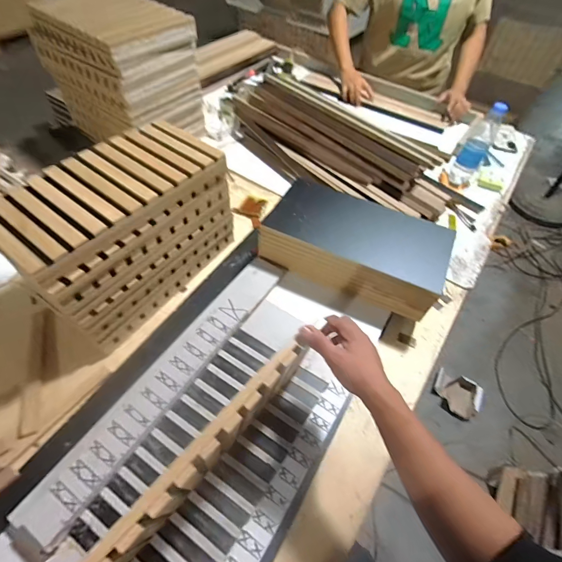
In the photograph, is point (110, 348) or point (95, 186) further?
point (110, 348)

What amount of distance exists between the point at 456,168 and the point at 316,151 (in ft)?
1.310

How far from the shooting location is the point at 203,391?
21.65 inches

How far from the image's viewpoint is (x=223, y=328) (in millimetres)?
601

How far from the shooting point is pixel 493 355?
1530 millimetres

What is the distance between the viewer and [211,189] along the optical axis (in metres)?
0.636

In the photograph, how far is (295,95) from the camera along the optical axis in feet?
3.289

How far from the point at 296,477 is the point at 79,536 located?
11.47 inches

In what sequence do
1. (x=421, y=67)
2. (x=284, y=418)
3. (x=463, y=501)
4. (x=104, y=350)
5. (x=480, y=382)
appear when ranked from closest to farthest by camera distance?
(x=463, y=501), (x=284, y=418), (x=104, y=350), (x=421, y=67), (x=480, y=382)

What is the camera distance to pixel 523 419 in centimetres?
140.1

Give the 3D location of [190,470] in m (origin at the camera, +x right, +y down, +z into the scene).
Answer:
(-0.088, 0.184, 0.328)

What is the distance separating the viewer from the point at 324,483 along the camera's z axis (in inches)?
20.34

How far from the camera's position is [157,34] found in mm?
758

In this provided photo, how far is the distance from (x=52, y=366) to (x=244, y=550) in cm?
43.1

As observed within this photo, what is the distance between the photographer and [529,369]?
1514 millimetres

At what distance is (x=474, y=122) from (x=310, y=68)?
62.3 cm

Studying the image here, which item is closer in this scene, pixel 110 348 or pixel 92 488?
pixel 92 488

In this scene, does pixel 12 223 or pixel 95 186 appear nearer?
pixel 12 223

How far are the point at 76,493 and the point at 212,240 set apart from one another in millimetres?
475

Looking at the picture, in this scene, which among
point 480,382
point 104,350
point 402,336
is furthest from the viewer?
point 480,382

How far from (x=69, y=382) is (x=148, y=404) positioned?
6.91 inches

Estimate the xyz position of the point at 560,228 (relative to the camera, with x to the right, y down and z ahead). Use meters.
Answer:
(1.698, -0.316, 2.053)

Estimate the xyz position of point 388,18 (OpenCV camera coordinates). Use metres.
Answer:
(0.360, -0.879, 1.131)
